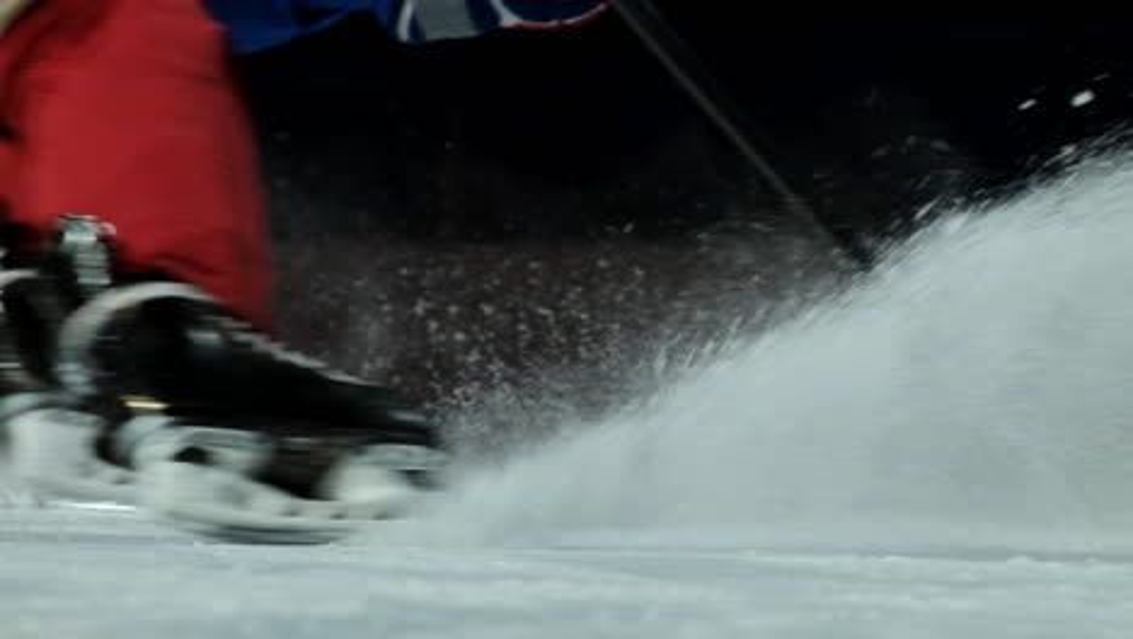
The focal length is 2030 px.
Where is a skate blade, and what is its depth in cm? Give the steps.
Pixel: (257, 507)
Endpoints: (139, 494), (400, 516)
Span in the image = √((400 - 139)² + (516 - 494)²) = 262 px
True span ≈ 20.7 cm
Distance from the camera = focal length · true span / span in the image = 2030 · 20.7 / 262 = 160.4 cm
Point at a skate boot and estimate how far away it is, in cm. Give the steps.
Pixel: (231, 415)
Endpoints: (47, 269), (410, 511)
Span in the image = √((410 - 47)² + (511 - 269)²) = 436 px
True span ≈ 36.3 cm
Distance from the camera = focal length · true span / span in the image = 2030 · 36.3 / 436 = 169.0 cm
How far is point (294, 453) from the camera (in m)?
1.67
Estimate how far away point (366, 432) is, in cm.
169.6
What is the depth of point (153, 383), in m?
1.71
